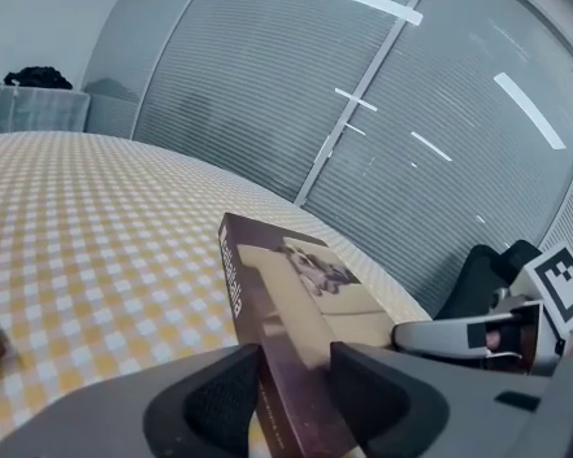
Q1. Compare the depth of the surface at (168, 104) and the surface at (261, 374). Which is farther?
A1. the surface at (168, 104)

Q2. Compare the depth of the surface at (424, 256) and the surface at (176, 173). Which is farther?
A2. the surface at (424, 256)

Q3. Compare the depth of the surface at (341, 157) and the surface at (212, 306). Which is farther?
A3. the surface at (341, 157)

